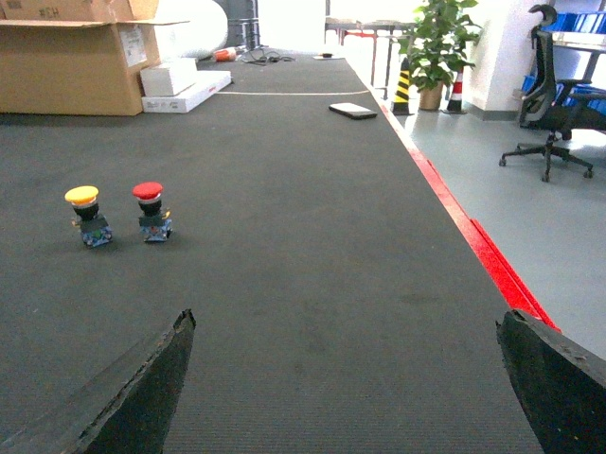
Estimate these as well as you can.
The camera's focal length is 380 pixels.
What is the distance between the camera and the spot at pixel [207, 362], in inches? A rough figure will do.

13 in, roughly.

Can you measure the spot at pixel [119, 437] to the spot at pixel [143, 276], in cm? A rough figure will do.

That's roughly 40 cm.

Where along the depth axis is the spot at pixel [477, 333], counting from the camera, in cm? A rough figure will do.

It's roughly 37 cm from the lens.

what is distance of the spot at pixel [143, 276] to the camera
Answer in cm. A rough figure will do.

It's about 44 cm away.

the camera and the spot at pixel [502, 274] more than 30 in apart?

no

